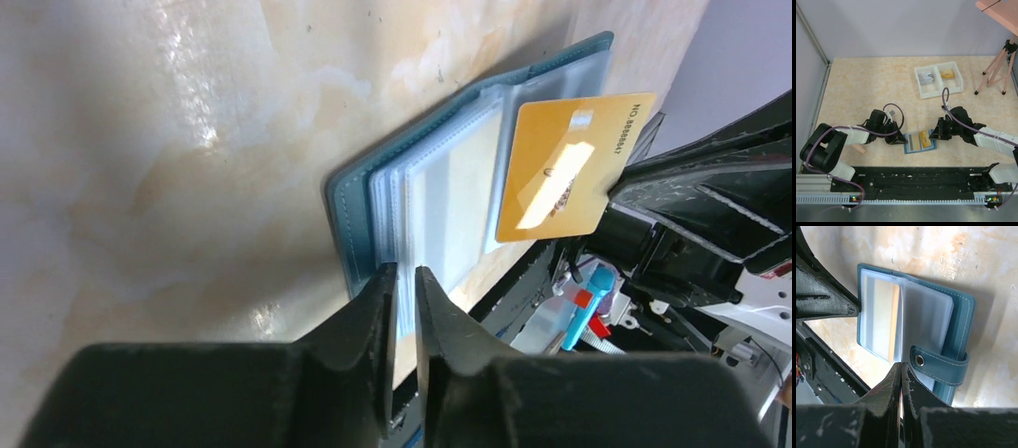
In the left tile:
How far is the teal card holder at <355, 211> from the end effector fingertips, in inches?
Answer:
The teal card holder at <355, 211> is 1.5 inches away.
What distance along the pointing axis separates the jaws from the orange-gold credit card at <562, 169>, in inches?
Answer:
2.1 inches more.
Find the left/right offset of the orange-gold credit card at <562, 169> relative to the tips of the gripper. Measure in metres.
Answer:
Estimate: 0.071 metres right.
